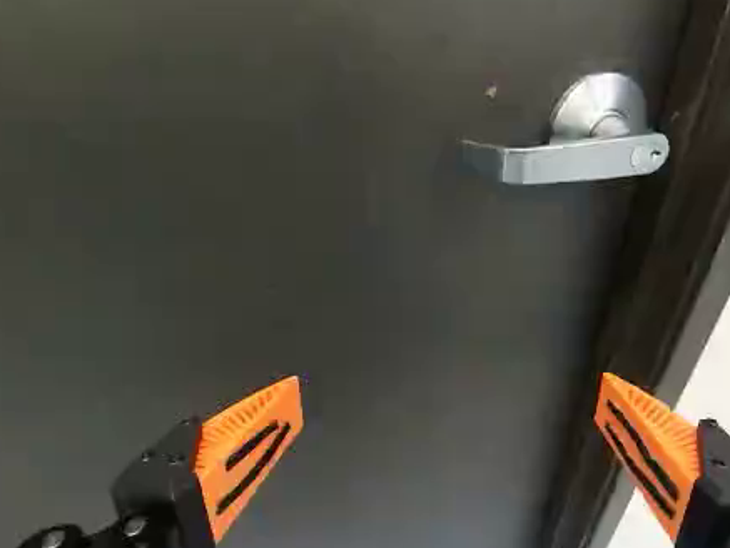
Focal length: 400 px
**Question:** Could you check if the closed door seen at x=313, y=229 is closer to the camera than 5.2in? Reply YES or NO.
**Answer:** NO

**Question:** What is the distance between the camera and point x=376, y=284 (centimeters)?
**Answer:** Somewhere near 35.3cm.

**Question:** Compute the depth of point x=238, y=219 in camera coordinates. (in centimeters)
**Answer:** 31.5cm from the camera.

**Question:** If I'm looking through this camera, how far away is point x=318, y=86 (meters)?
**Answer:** 0.277m or so.

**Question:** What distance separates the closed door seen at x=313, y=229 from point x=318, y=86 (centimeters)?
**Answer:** Roughly 10.0cm.

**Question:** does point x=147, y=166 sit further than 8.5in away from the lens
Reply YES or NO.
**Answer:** YES

